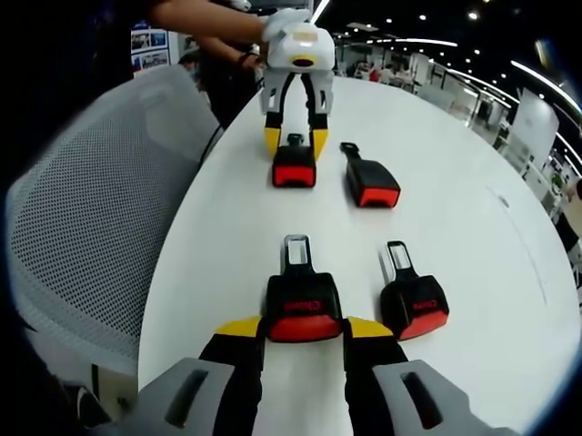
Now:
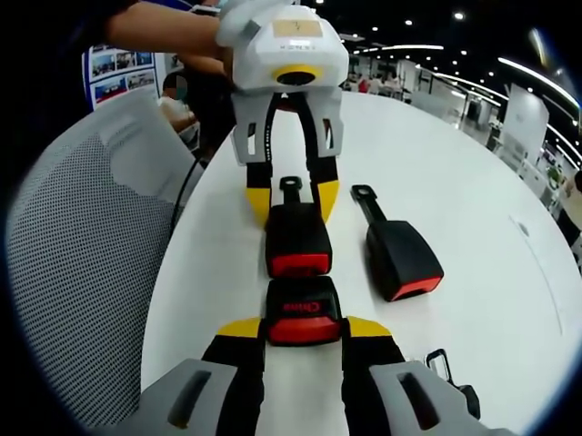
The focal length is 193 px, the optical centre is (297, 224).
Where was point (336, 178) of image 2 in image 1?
[326, 128]
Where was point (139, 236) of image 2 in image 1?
[173, 170]
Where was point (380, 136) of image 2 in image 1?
[375, 115]
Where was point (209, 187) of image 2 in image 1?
[230, 142]
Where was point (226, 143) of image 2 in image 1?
[242, 114]
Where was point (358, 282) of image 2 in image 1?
[338, 197]
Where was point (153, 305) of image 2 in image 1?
[181, 212]
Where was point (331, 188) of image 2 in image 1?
[322, 134]
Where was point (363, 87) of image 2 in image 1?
[374, 76]
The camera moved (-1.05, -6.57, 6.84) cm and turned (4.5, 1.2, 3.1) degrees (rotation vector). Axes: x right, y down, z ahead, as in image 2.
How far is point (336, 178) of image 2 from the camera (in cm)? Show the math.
Same point in image 1: (326, 128)
Lens distortion: too large to triangulate
Estimated depth ~ 17.6 cm
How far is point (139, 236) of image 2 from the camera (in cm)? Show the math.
Same point in image 1: (173, 170)
Lens distortion: too large to triangulate
Estimated depth ~ 16.7 cm
